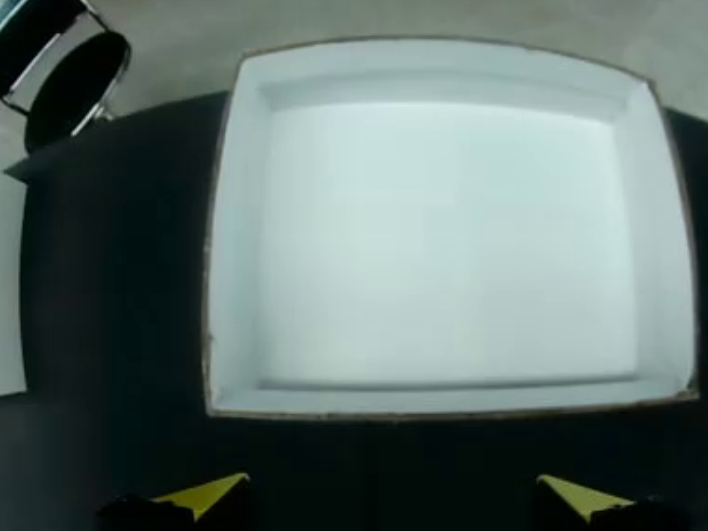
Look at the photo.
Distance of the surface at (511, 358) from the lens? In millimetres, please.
approximately 323 millimetres
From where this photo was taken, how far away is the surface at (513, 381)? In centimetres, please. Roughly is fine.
approximately 32 centimetres
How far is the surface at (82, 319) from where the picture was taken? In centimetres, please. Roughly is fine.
approximately 39 centimetres
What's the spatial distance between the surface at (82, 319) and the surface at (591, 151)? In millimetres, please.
approximately 597 millimetres
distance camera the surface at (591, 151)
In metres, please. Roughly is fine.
approximately 0.35 metres
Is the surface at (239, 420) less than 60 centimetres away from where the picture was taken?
yes
